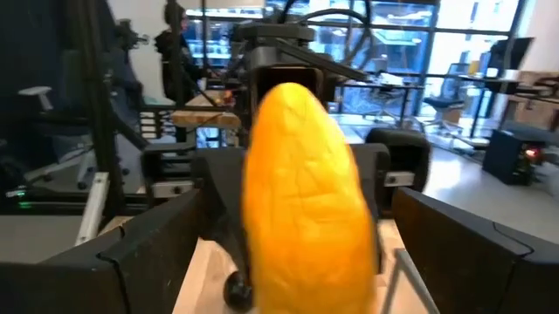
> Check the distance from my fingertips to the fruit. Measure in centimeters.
1.5
